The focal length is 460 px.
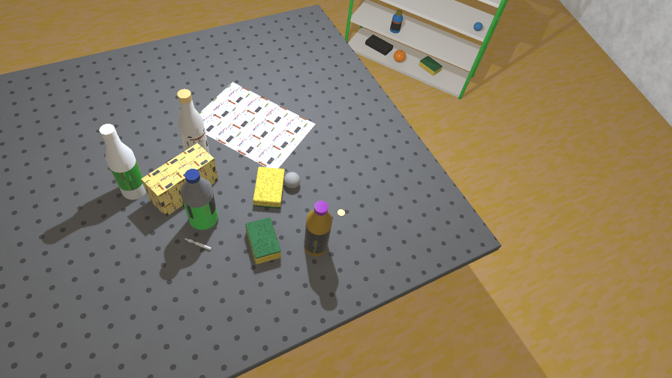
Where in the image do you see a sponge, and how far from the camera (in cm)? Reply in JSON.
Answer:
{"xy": [268, 187], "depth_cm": 118.3}

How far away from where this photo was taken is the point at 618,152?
91.73 inches

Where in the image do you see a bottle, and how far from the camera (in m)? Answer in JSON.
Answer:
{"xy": [122, 164], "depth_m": 1.046}

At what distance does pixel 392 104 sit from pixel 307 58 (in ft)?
1.071

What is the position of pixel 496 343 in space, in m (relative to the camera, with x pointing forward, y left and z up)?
(1.717, -0.595, -0.573)

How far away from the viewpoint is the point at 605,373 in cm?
169.6

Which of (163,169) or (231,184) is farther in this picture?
(231,184)

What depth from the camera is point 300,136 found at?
1.329m

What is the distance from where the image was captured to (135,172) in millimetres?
1094

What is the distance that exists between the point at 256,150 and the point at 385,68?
1423 millimetres

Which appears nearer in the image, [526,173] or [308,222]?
[308,222]

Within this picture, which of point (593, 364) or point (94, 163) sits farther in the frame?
point (593, 364)

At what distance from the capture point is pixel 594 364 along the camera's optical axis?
171.2cm

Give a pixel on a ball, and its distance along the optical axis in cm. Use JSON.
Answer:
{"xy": [292, 180], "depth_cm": 119.3}

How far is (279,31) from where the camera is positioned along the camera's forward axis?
1579mm

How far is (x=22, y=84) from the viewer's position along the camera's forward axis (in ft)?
4.369

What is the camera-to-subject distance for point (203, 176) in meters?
1.153

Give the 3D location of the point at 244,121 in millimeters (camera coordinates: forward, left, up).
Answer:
(1337, 262, 193)

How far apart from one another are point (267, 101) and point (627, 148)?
6.363ft

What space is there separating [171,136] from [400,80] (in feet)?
4.878
